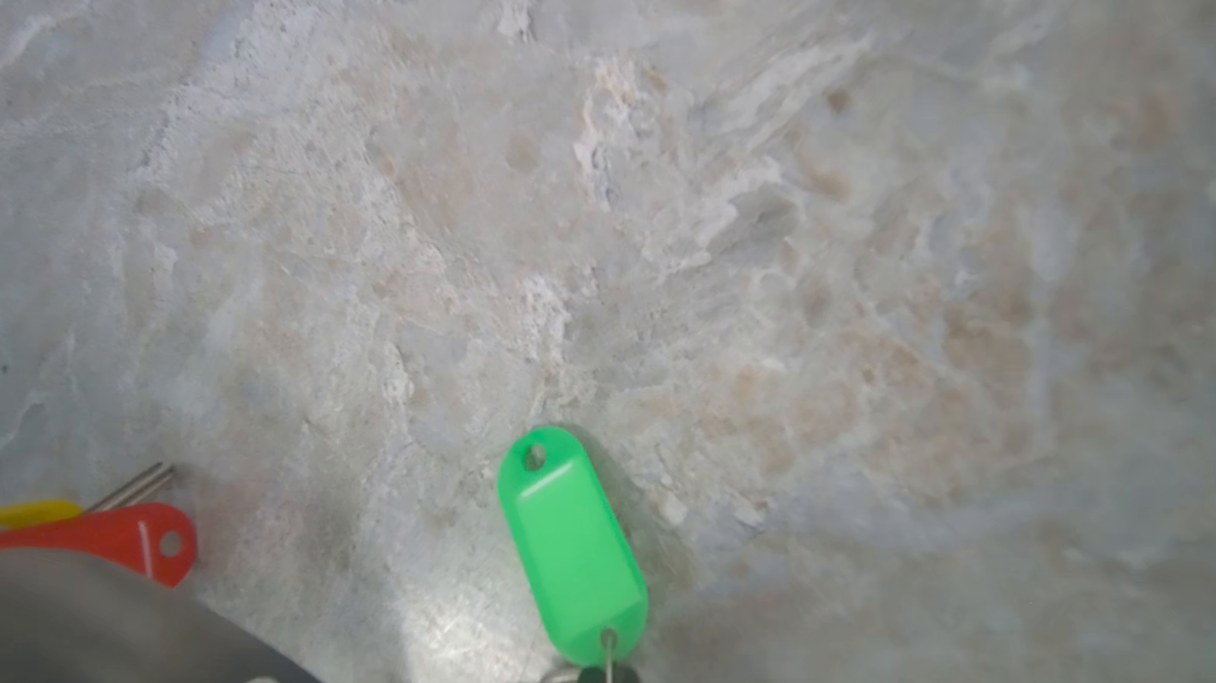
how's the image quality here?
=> Slightly soft, with glare near the bottom
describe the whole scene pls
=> A mottled grey and tan stone-look surface fills most of the frame. A green plastic tag with a hole at its top end lies at the bottom centre, and a red tag, something yellow and a thin metal piece are at the lower left. A blurry grey shape covers the bottom-left corner.
the green key near <576, 550>, width
I need it in centimeters.
=> 2.1
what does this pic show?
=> A wrist or gripper camera view of a mottled stone-like surface with some brightly coloured plastic tags on it.
